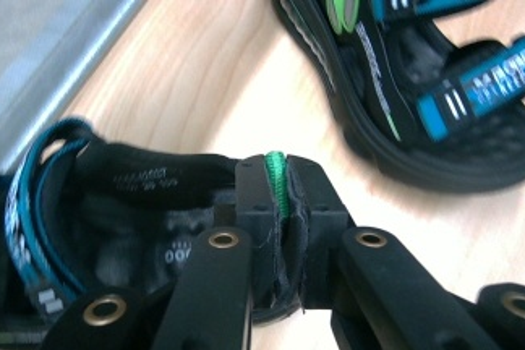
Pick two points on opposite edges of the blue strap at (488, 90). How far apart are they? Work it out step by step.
Physical size ≈ 2.1 cm
Opposite edges: (475, 66), (498, 107)
Apparent size = sqrt((498 - 475)^2 + (107 - 66)^2) = 47 px
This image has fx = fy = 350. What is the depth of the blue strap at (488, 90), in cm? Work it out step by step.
Depth = focal length * physical size / apparent size = 350 * 2.1 / 47 = 15.6 cm
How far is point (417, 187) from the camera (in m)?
0.185
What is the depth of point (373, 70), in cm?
16.9
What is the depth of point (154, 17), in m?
0.219
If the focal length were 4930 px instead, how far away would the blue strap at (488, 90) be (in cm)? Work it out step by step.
Depth = focal length * physical size / apparent size = 4930 * 2.1 / 47 = 220.3 cm
